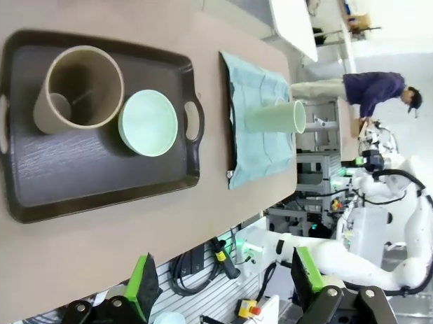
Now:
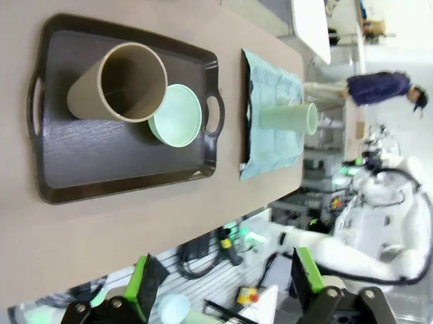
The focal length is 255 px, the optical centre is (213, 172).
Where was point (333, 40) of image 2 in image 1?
[320, 39]
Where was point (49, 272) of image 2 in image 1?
[29, 294]
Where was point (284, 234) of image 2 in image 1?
[281, 241]
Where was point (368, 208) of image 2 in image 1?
[369, 207]
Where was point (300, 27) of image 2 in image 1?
[282, 27]
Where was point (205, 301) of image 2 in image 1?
[203, 317]
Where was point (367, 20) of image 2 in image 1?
[351, 15]
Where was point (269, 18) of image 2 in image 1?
[254, 24]
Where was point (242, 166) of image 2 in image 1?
[230, 174]
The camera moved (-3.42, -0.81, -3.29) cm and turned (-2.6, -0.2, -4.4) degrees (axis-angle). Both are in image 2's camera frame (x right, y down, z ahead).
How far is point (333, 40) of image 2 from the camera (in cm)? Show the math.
Match in image 1: (320, 39)
Lens distortion: too large to triangulate
Depth ≈ 344.7 cm
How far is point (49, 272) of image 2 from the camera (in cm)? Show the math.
Match in image 1: (29, 294)
Lens distortion: too large to triangulate
Depth ≈ 33.6 cm
